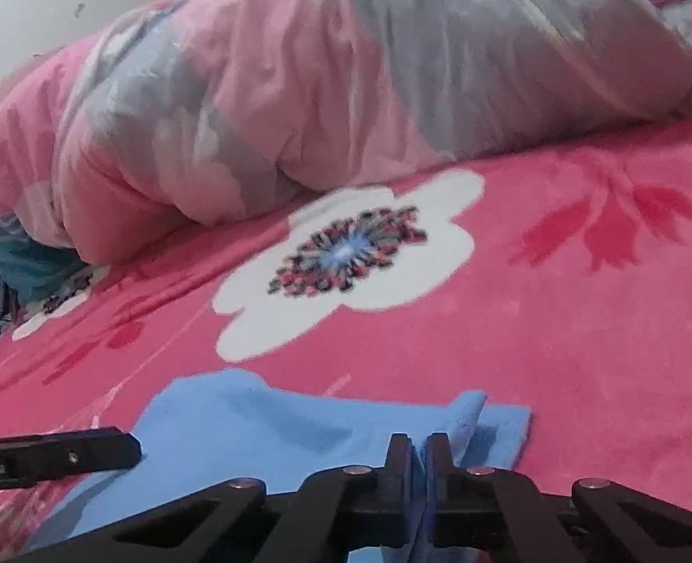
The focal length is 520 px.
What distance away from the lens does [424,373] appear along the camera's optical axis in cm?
24.6

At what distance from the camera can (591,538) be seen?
7.0cm

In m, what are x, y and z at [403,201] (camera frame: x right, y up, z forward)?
(0.049, 0.069, 0.443)

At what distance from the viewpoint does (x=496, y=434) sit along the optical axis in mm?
182

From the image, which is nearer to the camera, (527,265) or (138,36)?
(527,265)

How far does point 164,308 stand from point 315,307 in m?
0.211

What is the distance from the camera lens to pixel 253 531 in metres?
0.080

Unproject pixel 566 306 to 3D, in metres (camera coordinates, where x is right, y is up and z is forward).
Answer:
(0.110, -0.011, 0.243)

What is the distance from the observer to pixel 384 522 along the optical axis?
0.280ft

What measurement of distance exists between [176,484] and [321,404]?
73 millimetres

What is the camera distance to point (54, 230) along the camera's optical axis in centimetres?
64.2

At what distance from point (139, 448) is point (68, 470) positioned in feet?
0.143

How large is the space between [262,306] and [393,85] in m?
0.231

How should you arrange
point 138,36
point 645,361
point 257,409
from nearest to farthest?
point 645,361 < point 257,409 < point 138,36

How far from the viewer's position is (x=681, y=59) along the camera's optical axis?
0.322 metres

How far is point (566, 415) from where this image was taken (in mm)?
184

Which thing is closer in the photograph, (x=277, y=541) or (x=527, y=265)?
(x=277, y=541)

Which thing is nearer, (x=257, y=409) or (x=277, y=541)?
(x=277, y=541)

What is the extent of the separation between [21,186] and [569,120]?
0.665 m

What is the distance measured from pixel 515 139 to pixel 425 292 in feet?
0.652

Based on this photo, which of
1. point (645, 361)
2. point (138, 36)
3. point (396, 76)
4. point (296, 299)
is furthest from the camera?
point (138, 36)

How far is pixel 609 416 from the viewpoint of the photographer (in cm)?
17.3

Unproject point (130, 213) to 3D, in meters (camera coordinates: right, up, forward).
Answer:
(-0.266, 0.085, 0.601)
